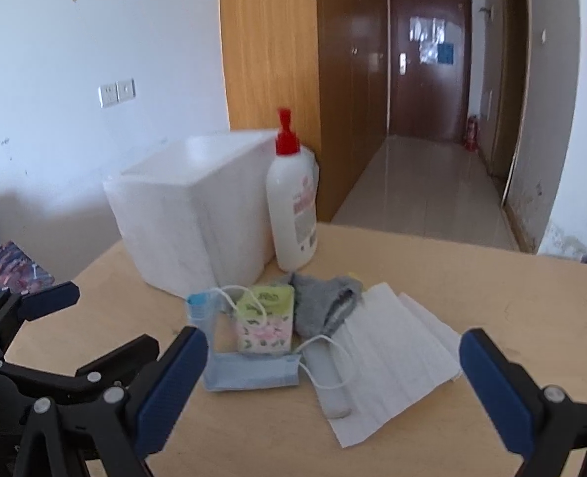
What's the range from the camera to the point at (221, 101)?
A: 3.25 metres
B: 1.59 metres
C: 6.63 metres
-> B
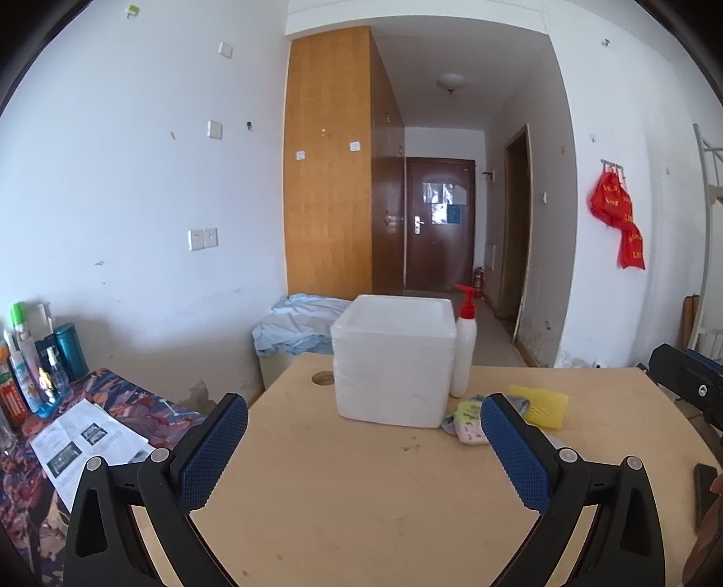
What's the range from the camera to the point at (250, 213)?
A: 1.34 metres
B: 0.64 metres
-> A
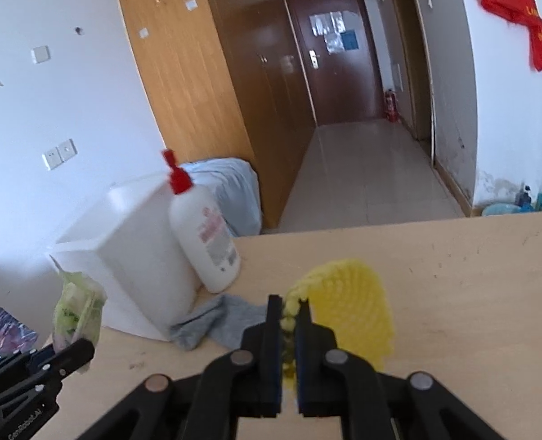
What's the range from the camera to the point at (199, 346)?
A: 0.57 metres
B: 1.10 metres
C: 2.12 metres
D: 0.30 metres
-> D
